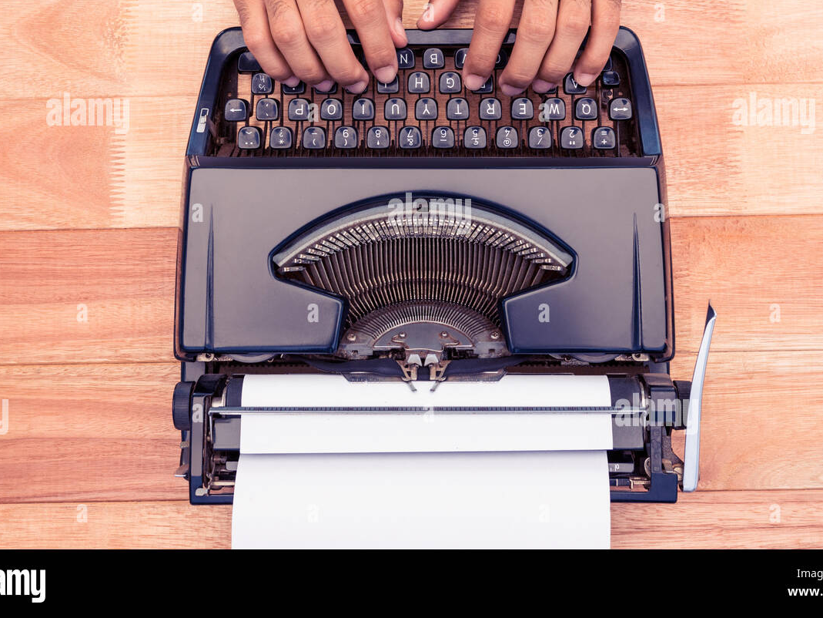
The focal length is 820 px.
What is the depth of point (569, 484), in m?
0.456
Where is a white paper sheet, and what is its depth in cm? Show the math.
Position in the image: (420, 468)
Edges: (238, 471), (603, 465)
Size in the image = √((603 - 238)² + (471 - 465)²) = 365 px
Real size ≈ 20.3 cm
Distance from the camera = focal length × real size / size in the image = 820 × 20.3 / 365 = 45.6 cm
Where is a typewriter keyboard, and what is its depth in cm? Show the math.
Position in the image: (423, 114)
Edges: (213, 114), (633, 114)
Size in the image = 633 - 213 = 420 px
Real size ≈ 26.1 cm
Distance from the camera = focal length × real size / size in the image = 820 × 26.1 / 420 = 51.0 cm
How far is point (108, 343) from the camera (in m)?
0.562
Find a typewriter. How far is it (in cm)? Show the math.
Position in the image: (429, 248)
Edges: (185, 224), (713, 312)
Size in the image = √((713 - 185)² + (312 - 224)²) = 535 px
Real size ≈ 31.6 cm
Distance from the camera = focal length × real size / size in the image = 820 × 31.6 / 535 = 48.4 cm
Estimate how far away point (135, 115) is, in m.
0.570
